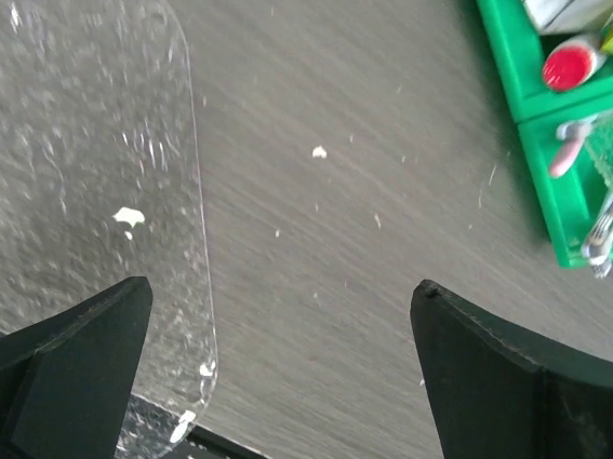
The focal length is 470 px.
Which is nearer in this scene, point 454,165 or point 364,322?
point 364,322

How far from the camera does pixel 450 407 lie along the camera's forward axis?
11.6 cm

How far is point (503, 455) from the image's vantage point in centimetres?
8.9

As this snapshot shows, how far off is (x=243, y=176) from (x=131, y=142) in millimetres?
71

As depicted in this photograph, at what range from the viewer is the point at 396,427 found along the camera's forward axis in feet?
1.12

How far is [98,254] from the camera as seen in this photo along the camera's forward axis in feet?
0.86

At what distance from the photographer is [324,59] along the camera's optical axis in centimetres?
32.3

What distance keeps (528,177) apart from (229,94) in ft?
0.85

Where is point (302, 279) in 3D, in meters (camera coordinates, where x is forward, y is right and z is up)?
(0.313, -0.003, -0.033)

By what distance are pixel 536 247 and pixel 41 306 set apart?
1.220ft

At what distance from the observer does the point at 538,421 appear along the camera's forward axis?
0.251ft

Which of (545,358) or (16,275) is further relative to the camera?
(16,275)

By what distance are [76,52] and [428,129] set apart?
0.24 meters

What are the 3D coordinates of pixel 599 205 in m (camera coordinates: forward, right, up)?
(0.384, 0.235, 0.019)

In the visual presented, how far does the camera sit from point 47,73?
253 mm

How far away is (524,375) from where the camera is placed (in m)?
0.08

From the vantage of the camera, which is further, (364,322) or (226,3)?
(364,322)

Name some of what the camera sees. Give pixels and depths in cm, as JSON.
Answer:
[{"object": "pink toothbrush", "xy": [568, 147], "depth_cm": 31.8}]
